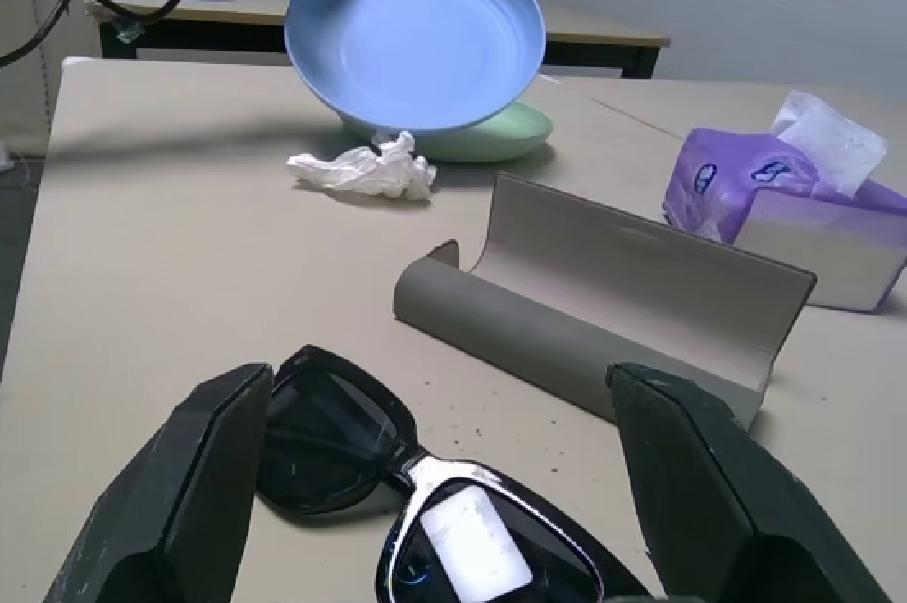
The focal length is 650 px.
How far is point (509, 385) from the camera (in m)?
0.264
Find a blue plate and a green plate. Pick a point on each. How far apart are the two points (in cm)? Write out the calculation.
Blue plate: at (420, 38), depth ≈ 47.8 cm
Green plate: at (468, 143), depth ≈ 47.9 cm
Gap in the image plane ≈ 8.5 cm
Depth gap = 47.9 − 47.8 = 0.1 cm
Total distance = √(gap in the image plane² + depth gap²) = √(8.5² + 0.1²) = 8.5 cm
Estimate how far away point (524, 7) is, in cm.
46.1
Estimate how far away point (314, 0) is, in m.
0.459
